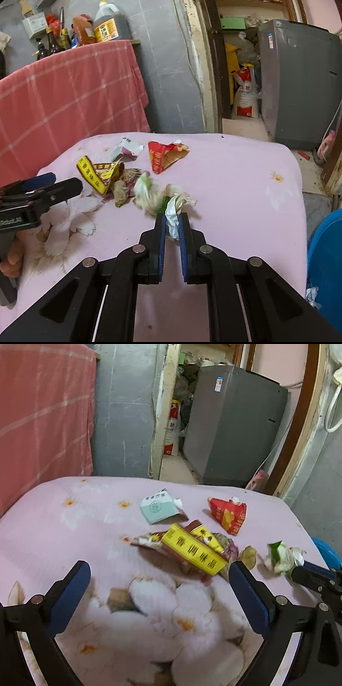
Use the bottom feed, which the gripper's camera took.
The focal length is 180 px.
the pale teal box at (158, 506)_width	4cm.
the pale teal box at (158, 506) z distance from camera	19cm.
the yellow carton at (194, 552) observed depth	13cm.
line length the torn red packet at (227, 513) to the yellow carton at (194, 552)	8cm.
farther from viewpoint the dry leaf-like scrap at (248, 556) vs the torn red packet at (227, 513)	The torn red packet.
